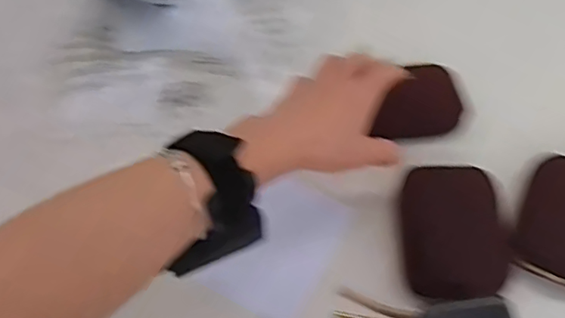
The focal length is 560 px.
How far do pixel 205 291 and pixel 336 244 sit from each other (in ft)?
0.356

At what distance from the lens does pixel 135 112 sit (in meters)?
0.542

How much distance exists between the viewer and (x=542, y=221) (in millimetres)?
436

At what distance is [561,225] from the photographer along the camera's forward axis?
0.431 m

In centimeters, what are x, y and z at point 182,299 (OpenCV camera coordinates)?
(-7.3, 10.4, 41.3)

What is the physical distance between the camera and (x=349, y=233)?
44.4cm

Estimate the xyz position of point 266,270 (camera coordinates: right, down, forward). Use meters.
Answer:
(-0.012, 0.087, 0.438)

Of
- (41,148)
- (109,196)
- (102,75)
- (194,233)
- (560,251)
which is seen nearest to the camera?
(109,196)

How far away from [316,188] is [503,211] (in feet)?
0.504

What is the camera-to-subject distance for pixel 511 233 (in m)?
0.434

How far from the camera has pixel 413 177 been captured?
45.7 cm

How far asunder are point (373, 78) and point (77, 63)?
302 millimetres

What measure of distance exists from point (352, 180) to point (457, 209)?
88 mm

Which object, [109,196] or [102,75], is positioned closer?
[109,196]

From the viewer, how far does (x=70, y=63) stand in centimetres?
55.6

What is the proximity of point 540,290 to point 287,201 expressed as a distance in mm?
207

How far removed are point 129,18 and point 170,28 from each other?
46 millimetres

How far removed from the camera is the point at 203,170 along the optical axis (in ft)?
1.047

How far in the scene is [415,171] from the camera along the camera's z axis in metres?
0.458

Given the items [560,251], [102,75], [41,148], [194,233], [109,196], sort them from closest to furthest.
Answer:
[109,196] < [194,233] < [560,251] < [41,148] < [102,75]

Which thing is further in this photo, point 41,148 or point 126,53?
point 126,53

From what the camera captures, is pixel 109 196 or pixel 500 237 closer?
pixel 109 196

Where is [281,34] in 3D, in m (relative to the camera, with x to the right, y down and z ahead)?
(-0.001, -0.127, 0.572)
